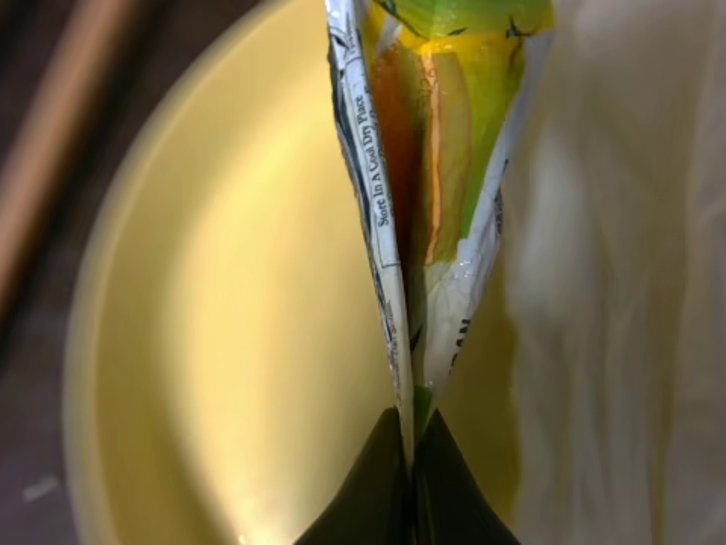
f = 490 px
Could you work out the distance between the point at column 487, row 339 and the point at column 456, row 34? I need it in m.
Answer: 0.065 m
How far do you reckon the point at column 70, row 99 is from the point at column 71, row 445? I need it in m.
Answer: 0.083 m
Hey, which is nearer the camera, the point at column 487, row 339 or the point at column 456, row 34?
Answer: the point at column 456, row 34
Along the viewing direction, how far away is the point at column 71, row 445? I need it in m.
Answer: 0.122 m
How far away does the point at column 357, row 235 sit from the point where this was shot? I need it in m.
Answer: 0.117 m
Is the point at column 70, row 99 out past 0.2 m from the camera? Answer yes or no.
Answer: no
